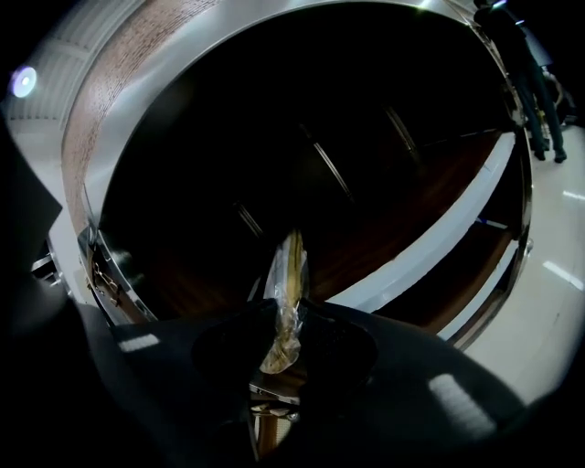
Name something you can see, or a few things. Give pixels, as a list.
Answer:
- slipper (287, 273)

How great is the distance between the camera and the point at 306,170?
0.442 meters

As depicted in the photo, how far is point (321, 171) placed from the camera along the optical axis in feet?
1.445

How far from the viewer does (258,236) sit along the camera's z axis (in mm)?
510

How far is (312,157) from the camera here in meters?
0.428

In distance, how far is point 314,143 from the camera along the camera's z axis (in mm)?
414

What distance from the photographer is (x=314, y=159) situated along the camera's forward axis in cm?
43.0
